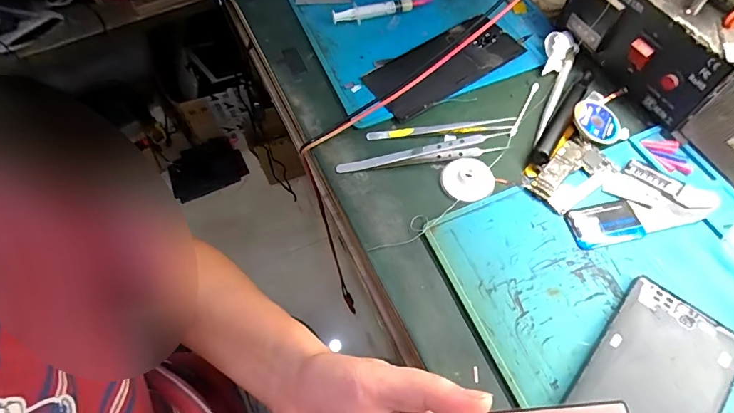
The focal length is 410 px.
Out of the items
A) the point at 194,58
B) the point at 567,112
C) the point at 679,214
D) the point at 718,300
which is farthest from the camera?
the point at 194,58

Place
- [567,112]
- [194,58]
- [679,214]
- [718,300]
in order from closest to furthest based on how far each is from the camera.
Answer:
[718,300]
[679,214]
[567,112]
[194,58]

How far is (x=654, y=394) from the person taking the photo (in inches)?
10.35

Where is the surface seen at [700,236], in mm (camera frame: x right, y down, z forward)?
(259, 24, 317)

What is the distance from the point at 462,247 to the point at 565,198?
0.10 m

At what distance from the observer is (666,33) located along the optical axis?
32.8cm

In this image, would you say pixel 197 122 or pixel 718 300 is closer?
pixel 718 300

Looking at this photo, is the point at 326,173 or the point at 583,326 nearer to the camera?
the point at 583,326

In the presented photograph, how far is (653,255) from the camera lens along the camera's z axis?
0.31 metres

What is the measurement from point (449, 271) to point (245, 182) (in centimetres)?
106.2

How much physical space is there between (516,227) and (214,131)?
112.8cm

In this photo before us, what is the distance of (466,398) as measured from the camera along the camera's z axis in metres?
0.20

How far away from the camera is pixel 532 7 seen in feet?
1.52

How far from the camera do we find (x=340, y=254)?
1.716ft

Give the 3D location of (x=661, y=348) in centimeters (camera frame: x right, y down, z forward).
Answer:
(19.9, 9.6, 27.6)

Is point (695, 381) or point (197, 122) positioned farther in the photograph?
point (197, 122)

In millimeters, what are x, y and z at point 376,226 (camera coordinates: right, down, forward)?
(8, 17, 341)

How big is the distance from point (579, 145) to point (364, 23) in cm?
26.0

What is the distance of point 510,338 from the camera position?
0.29 meters

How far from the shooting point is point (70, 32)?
85.0 cm

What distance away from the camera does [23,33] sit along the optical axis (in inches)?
33.44

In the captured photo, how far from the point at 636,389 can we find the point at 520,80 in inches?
11.39

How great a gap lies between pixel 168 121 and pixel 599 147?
4.030ft
